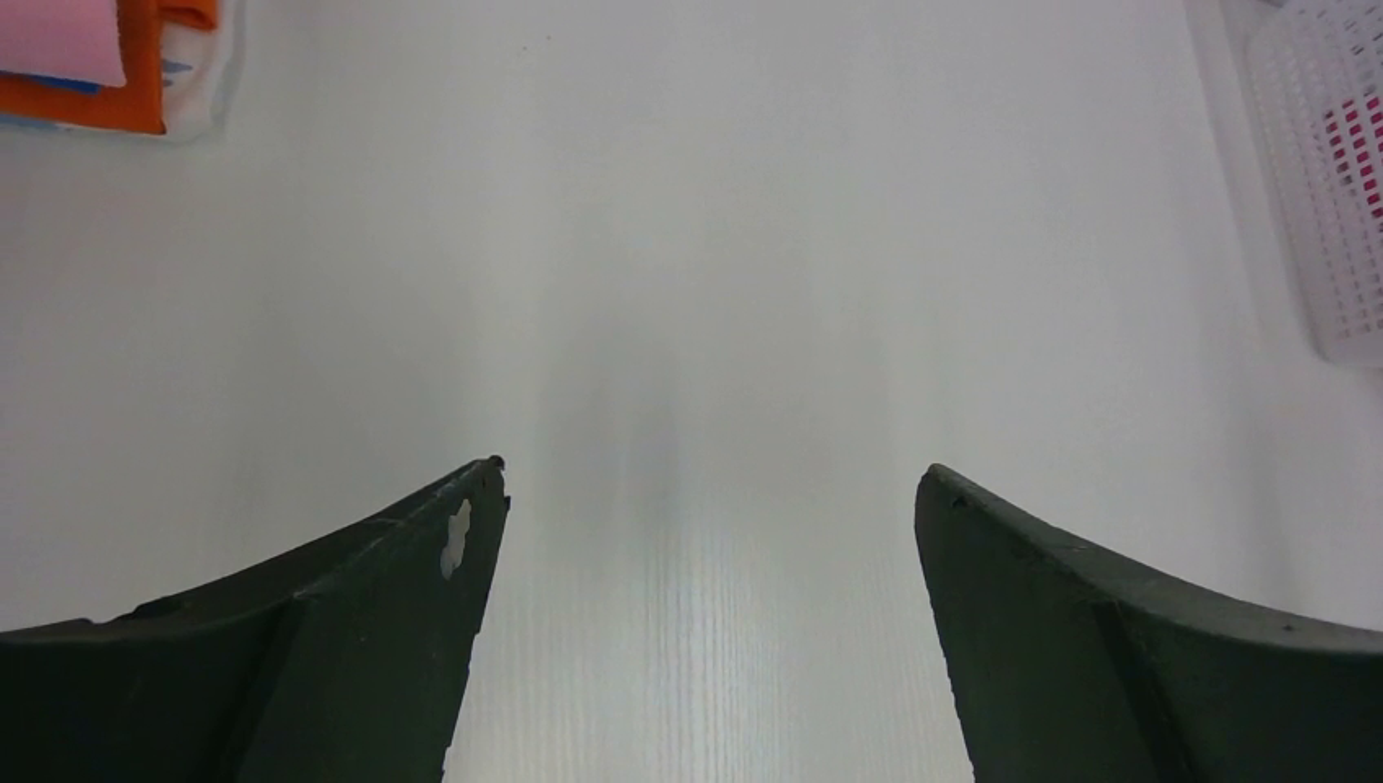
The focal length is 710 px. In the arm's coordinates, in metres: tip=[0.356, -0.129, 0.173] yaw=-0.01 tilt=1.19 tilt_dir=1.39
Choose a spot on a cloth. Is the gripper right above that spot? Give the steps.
Cloth: pixel (59, 33)
Where the gripper would land: (559, 539)
Offset right in the picture ≈ -0.154 m
Offset up in the picture ≈ 0.115 m
Picture right, in the arm's axes = (cos(yaw), sin(yaw)) = (cos(-0.01), sin(-0.01)) = (1.000, -0.010)
Picture up, in the arm's axes = (-sin(yaw), cos(yaw)) = (0.010, 1.000)
Move = offset right × picture right + offset up × picture up = -0.154 × (1.000, -0.010) + 0.115 × (0.010, 1.000) = (-0.153, 0.117) m
Target = tip + move = (0.356, -0.129) + (-0.153, 0.117) = (0.203, -0.012) m
Length of the move = √((-0.153)² + 0.117²) = 0.193 m
Lined up (within 0.02 m)? 0.193 ≥ 0.02, so no
